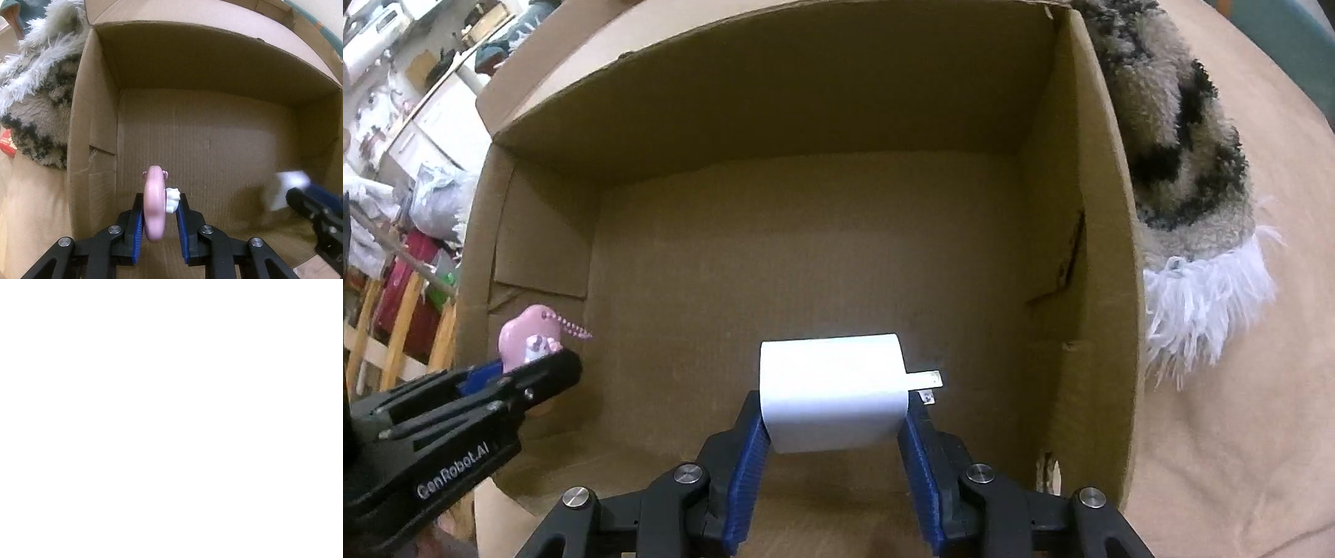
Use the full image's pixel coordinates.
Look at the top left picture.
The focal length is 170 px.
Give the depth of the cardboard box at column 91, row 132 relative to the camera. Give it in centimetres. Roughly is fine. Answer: approx. 10 cm
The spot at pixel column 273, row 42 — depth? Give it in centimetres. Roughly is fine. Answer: approx. 11 cm
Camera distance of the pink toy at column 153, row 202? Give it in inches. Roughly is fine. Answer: approx. 3 in
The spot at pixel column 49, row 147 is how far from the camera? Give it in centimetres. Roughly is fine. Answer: approx. 16 cm
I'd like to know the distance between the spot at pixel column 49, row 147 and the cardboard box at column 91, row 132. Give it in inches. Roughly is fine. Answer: approx. 5 in
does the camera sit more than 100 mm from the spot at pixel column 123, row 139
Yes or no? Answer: yes
